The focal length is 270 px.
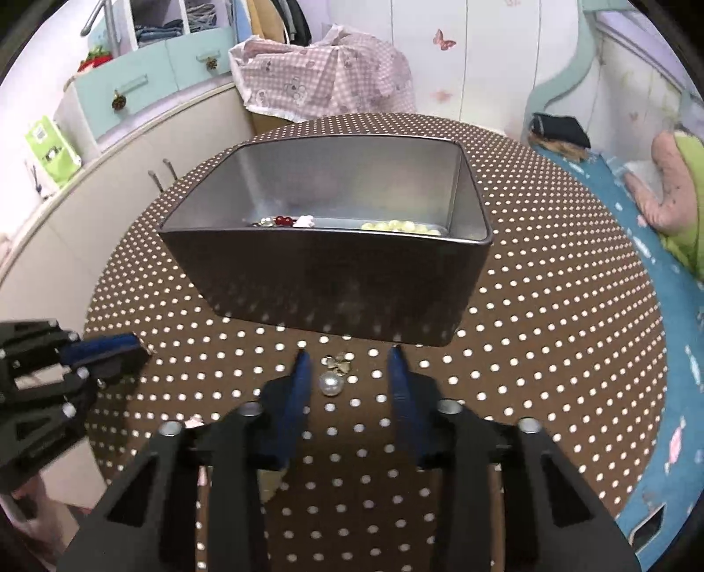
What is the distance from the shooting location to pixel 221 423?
67mm

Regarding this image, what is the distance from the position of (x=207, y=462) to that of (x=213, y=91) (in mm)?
1142

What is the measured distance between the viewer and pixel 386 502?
0.291 ft

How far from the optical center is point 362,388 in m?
0.123

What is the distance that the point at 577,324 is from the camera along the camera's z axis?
126mm

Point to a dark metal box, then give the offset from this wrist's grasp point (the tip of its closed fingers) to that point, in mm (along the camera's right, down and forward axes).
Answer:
(327, 265), offset (-8, -47, -30)

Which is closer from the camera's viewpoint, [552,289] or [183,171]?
[552,289]

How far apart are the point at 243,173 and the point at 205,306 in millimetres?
93

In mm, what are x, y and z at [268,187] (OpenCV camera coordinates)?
(-57, -77, 183)

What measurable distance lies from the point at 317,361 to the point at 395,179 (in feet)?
0.374

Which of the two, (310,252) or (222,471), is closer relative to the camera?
(222,471)

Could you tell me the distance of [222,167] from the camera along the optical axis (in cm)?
14.4

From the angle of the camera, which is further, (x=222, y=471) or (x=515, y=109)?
(x=515, y=109)

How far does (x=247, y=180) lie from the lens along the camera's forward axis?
0.168 meters

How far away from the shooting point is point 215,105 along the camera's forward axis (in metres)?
0.756

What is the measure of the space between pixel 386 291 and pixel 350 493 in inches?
3.45

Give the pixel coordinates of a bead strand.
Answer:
(400, 226)

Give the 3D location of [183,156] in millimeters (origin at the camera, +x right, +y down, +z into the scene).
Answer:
(-558, -467, 723)

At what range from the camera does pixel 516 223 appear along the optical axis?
0.609ft
